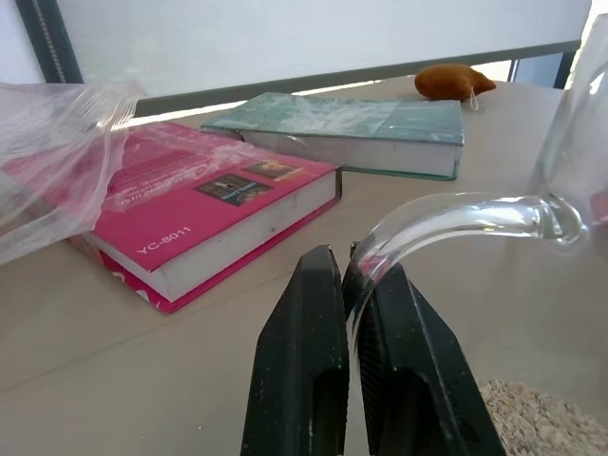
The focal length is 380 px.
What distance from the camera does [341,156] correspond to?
1.128ft

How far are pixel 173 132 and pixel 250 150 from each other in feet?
0.35

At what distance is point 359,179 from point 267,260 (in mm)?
141

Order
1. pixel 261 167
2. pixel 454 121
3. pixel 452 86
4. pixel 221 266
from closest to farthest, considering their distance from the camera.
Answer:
pixel 221 266
pixel 261 167
pixel 454 121
pixel 452 86

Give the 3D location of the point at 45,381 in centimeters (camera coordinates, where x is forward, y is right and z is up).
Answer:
(15.7, -11.0, -6.5)

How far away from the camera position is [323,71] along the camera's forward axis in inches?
30.57

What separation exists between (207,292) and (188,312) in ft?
0.06

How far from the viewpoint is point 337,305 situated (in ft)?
0.23

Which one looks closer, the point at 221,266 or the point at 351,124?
the point at 221,266

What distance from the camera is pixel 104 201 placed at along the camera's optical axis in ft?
0.79

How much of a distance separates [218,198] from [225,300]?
0.07m

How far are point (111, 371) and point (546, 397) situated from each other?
0.590 ft

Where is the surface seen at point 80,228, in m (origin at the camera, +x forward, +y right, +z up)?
(0.199, -0.120, 0.001)

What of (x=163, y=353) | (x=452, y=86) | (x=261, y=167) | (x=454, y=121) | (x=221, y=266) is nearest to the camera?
(x=163, y=353)

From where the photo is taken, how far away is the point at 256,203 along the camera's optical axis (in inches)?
9.13

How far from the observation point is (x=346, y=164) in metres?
0.35

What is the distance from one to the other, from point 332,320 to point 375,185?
0.874ft

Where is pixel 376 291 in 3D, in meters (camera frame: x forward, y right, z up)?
(0.073, 0.014, -0.012)

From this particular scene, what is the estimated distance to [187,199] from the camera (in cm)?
23.9

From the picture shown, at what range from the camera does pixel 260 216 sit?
22.9 cm

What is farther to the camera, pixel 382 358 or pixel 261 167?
pixel 261 167

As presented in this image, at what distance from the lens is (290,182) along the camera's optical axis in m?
0.26
